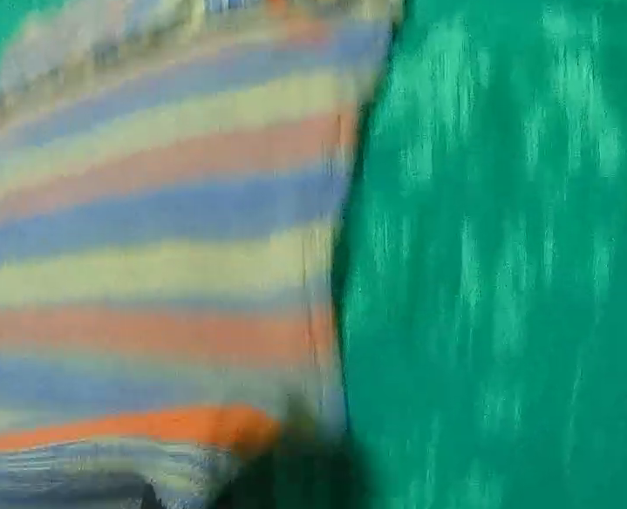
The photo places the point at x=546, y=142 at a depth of 15.6 centimeters.
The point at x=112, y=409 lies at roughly 16.8 centimeters from the camera.
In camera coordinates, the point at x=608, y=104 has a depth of 15.3 centimeters.
